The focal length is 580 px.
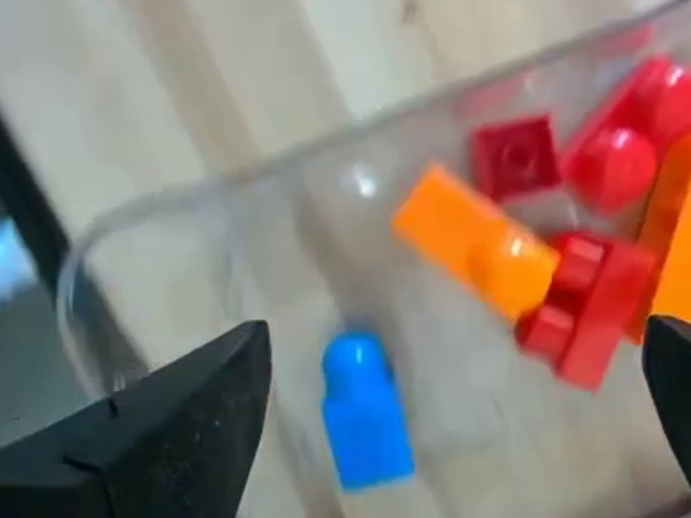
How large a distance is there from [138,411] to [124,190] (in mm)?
220

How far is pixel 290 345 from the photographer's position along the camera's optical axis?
0.917ft

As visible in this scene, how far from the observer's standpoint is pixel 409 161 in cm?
26.1

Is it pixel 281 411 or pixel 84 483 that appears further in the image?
pixel 281 411

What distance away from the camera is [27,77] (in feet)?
0.888

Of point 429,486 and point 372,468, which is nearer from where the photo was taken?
point 372,468

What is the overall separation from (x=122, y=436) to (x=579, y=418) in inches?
10.01

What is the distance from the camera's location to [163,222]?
276 millimetres

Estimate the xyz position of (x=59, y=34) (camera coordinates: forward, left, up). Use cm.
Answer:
(26.6, 12.3, 9.7)

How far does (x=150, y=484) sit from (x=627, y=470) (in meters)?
0.274

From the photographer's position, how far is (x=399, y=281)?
27.0 cm

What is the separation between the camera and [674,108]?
8.45 inches

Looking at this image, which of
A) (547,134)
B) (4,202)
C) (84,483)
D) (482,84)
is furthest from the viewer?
(4,202)

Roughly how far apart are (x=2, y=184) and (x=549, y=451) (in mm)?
283

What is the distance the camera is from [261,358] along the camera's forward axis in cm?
10.2

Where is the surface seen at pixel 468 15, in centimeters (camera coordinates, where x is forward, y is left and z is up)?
(24.9, -5.4, 10.7)

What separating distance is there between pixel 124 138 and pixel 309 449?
167mm

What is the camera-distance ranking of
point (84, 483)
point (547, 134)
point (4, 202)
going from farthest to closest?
1. point (4, 202)
2. point (547, 134)
3. point (84, 483)

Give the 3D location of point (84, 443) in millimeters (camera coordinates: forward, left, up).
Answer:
(67, 28, -20)

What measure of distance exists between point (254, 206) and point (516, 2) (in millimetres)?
147

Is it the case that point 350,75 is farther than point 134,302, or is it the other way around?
point 134,302

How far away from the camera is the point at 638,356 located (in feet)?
0.871

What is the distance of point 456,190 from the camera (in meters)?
0.231
